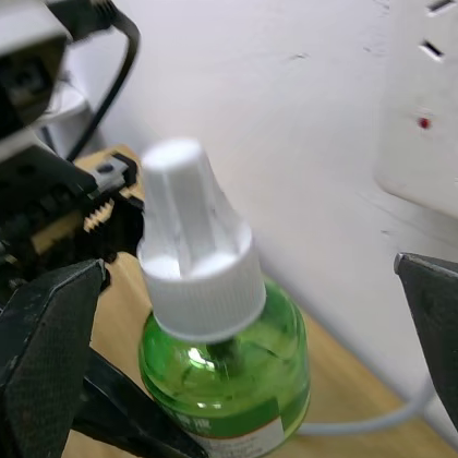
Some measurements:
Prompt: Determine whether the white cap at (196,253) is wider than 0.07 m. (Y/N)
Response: N

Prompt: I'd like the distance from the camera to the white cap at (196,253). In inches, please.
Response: 3.8 in

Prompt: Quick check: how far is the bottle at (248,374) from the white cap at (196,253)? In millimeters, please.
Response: 39 mm

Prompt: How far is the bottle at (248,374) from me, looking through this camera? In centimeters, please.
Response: 11.3 cm

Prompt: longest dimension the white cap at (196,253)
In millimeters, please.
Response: 50 mm

